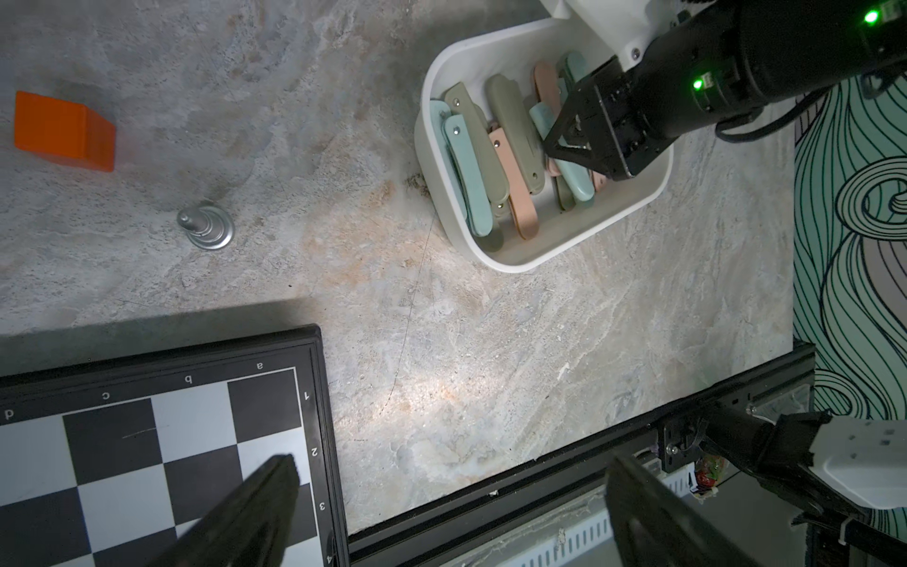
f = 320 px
(1) What lateral offset separates the box located at (540,255) from the gripper's fingertips? I need it in millimeters.
Solution: 75 right
(2) What lateral offset separates the silver chess pawn located at (206,230) from the gripper's fingertips? I need it in millimeters.
Solution: 151 left
(3) vertical distance from gripper axis to the silver chess pawn located at (206,230) (gripper frame)? I need it in millimeters.
Solution: 29 up
